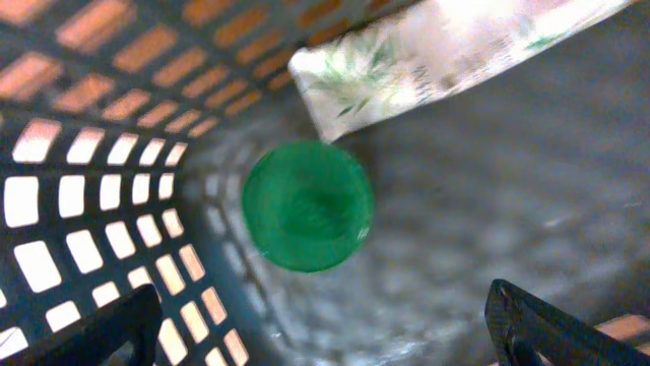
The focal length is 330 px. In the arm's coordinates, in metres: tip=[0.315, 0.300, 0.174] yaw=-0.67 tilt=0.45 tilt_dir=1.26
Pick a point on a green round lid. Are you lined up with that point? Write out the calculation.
Green round lid: pixel (308, 206)
Where the gripper would land: (345, 248)
Offset right in the image: about -0.019 m
Offset up in the image: about 0.019 m
Image right, in the arm's axes = (cos(yaw), sin(yaw)) = (cos(-0.67), sin(-0.67)) = (0.784, -0.621)
Image up, in the arm's axes = (-sin(yaw), cos(yaw)) = (0.621, 0.784)
Move = offset right * image right + offset up * image up = -0.019 * (0.784, -0.621) + 0.019 * (0.621, 0.784) = (-0.003, 0.027) m
Goal = tip + move = (0.315, 0.300) + (-0.003, 0.027) = (0.312, 0.327) m
Length of the move = sqrt((-0.003)^2 + 0.027^2) = 0.027 m
Lined up (within 0.02 m)? 0.027 >= 0.02, so no
